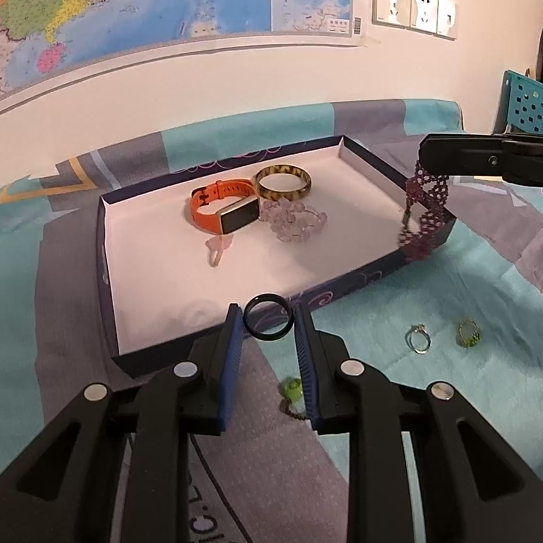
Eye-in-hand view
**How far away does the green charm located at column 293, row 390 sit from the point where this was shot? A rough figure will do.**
About 159 millimetres

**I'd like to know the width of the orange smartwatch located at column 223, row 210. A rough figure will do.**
About 63 millimetres

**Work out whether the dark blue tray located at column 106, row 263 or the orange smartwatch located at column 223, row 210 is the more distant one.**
The orange smartwatch

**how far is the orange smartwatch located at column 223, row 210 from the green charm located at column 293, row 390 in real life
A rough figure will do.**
About 155 millimetres

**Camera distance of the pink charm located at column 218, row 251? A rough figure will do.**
About 248 millimetres

